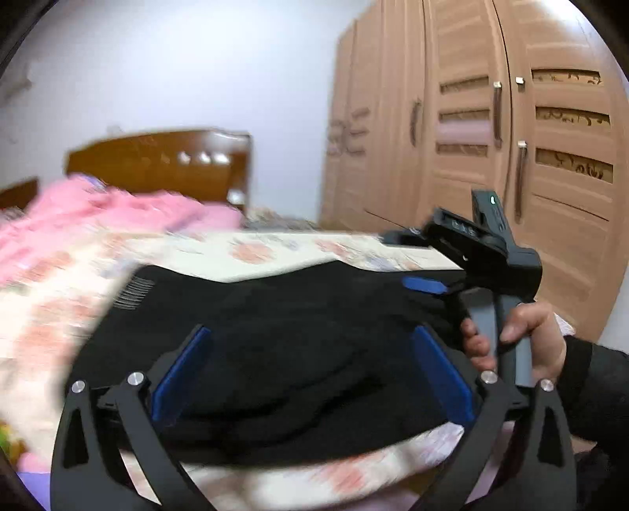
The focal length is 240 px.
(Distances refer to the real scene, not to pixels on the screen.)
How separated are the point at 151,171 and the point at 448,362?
1.957 m

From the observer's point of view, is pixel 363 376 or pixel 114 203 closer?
pixel 363 376

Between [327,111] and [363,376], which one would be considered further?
[327,111]

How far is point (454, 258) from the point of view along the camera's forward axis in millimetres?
211

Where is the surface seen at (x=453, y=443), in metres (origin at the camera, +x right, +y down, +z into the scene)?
(0.114, 0.149, 0.129)

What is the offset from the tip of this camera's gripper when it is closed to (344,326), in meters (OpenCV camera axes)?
(0.034, 0.039, 0.127)

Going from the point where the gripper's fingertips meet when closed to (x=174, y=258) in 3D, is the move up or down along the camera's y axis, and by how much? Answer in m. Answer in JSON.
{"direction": "up", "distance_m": 0.036}

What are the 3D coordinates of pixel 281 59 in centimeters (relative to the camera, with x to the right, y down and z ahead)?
(-25.8, -163.9, 149.7)

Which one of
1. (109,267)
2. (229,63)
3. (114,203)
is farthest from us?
(229,63)

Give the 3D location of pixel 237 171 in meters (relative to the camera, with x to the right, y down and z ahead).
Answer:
(-0.563, -0.652, 1.669)

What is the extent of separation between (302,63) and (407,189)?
5.106 ft

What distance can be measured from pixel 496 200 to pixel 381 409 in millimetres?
238

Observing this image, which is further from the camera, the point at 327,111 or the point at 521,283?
the point at 327,111

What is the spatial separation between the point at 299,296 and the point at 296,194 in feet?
5.735

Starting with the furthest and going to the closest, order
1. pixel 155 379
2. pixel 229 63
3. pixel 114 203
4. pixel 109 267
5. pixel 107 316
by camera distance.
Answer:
pixel 229 63
pixel 114 203
pixel 109 267
pixel 107 316
pixel 155 379

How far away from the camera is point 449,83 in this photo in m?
0.601

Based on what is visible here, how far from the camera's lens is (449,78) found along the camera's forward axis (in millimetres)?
593

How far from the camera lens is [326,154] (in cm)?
181.0

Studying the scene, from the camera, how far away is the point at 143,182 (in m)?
1.409

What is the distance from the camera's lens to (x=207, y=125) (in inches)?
61.34

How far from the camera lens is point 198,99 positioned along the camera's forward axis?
145.8 cm

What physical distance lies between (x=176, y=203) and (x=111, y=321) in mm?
1241

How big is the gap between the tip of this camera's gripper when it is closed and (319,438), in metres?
0.093

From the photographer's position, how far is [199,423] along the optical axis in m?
0.126

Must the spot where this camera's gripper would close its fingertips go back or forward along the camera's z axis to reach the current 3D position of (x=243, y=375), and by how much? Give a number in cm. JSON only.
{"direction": "forward", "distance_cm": 4.6}

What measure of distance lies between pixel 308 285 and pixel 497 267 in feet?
0.778

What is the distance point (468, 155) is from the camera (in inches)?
23.68
